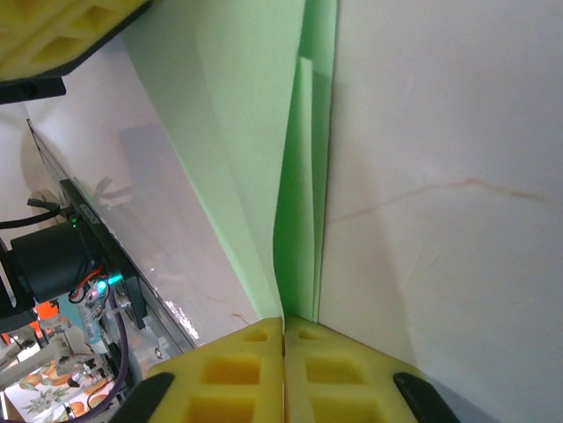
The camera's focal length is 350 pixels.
point (136,17) camera depth = 8.9 centimetres
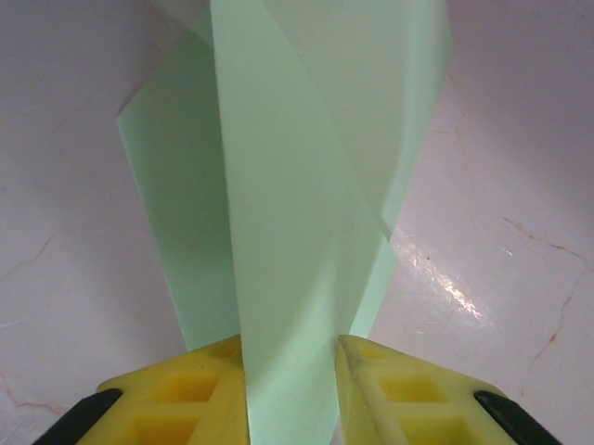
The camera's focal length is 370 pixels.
point (352,24) camera depth = 14.6 centimetres
